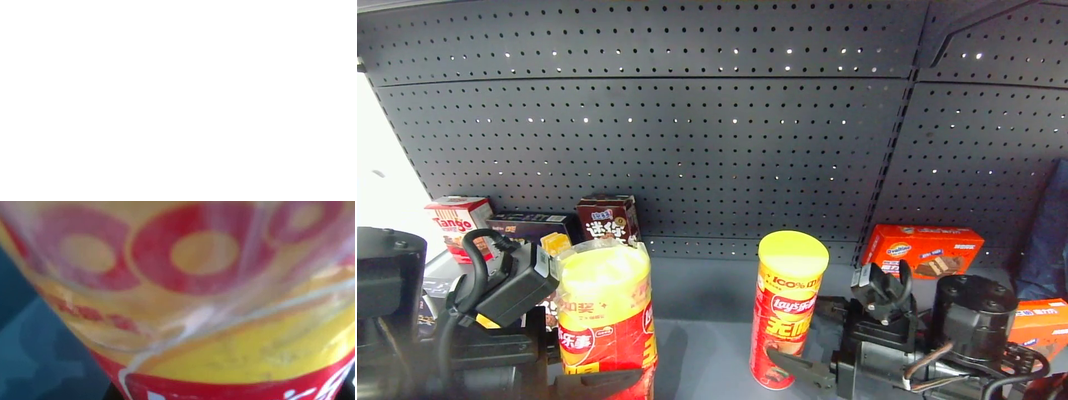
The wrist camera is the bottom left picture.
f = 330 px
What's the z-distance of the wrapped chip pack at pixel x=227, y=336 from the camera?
1.8in.
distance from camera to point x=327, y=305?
1.7in.
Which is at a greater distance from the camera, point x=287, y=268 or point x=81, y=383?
Point x=81, y=383.
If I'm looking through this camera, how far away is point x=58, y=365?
9.5in.
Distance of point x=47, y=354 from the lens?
9.6in.
